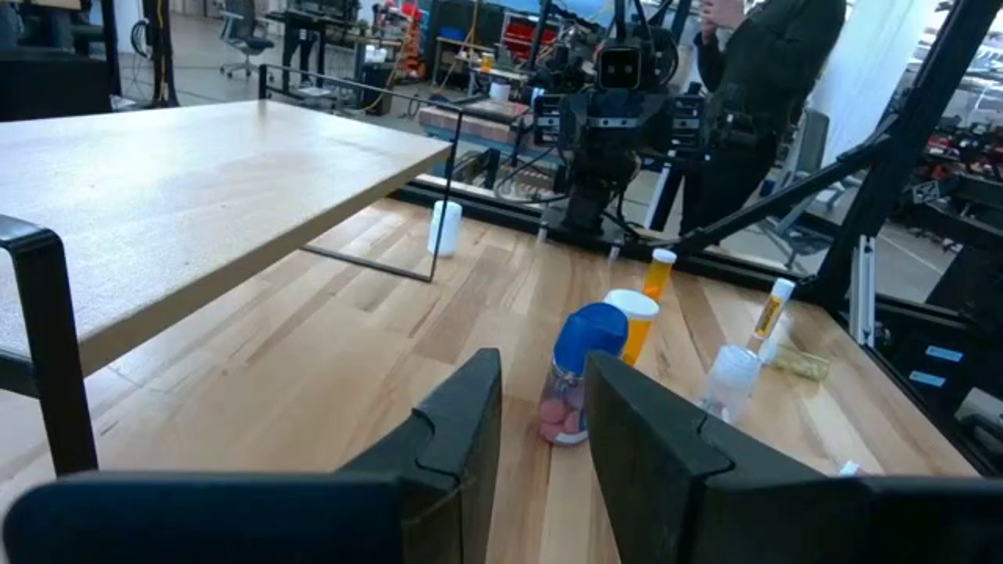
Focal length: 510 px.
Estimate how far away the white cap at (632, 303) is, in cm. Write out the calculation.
Real size: about 4.5 cm
Opposite edges: (610, 291), (655, 317)
Size in pixels = sqrt((655 - 610)^2 + (317 - 291)^2) = 52 px
Depth = focal length * real size / size in pixels = 510 * 4.5 / 52 = 44.1 cm
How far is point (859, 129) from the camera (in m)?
3.683
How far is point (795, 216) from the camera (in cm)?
313.7
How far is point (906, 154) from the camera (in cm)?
62.6
